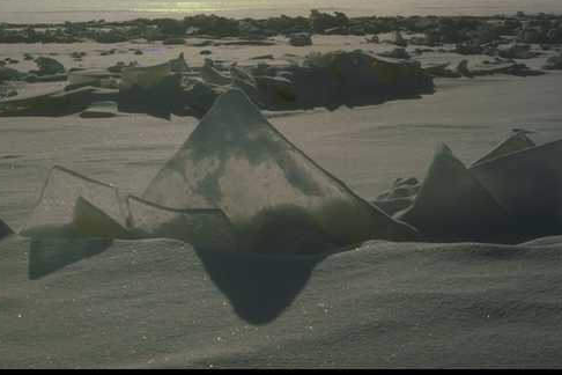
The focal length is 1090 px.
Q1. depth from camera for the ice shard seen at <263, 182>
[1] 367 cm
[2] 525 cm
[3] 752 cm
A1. 1

